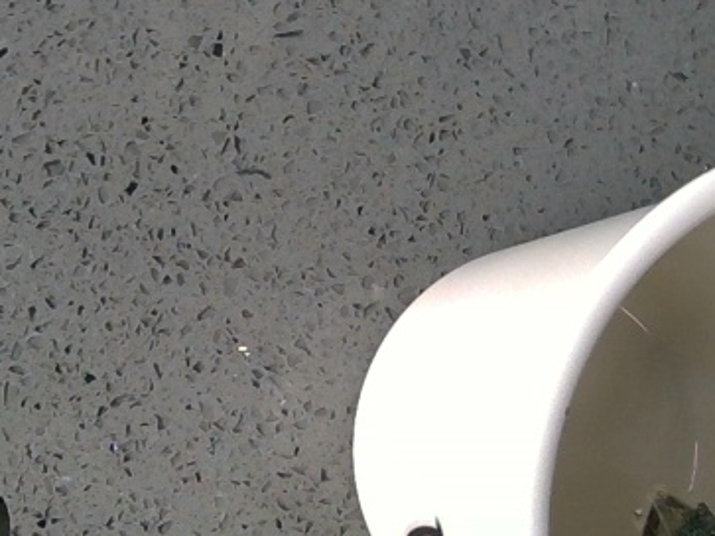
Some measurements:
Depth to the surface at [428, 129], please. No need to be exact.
It's about 18 cm away.

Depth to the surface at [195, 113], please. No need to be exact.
It's about 17 cm away.

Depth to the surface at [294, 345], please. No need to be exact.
It's about 17 cm away.

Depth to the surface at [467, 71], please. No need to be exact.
It's about 19 cm away.

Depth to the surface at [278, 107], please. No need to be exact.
It's about 17 cm away.

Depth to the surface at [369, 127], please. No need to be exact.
It's about 18 cm away.

